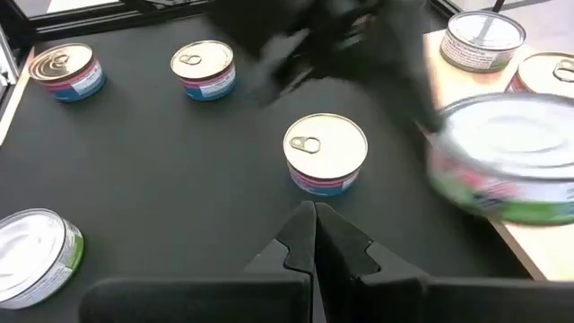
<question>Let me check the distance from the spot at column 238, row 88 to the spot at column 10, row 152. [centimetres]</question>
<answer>30.7 cm</answer>
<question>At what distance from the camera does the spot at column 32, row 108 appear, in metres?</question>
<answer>0.422 m</answer>
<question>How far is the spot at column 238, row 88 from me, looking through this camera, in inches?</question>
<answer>16.7 in</answer>
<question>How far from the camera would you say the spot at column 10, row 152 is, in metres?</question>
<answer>0.374 m</answer>
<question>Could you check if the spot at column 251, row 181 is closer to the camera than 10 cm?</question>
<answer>no</answer>
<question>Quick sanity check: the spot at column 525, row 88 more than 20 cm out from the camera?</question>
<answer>yes</answer>
